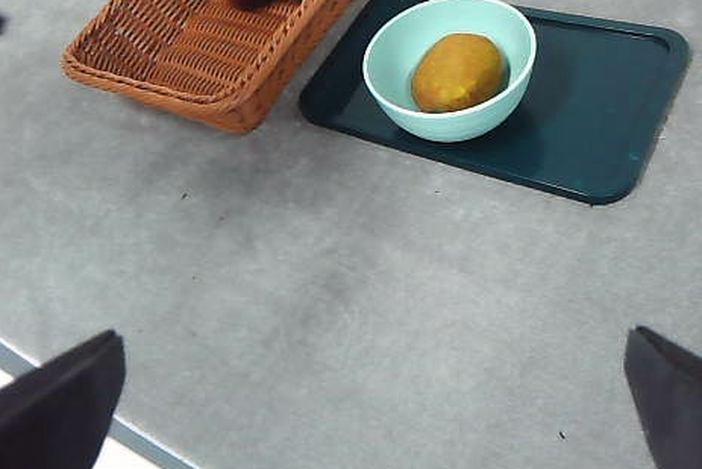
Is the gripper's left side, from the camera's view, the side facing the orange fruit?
No.
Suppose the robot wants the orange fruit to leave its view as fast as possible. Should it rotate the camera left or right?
Left.
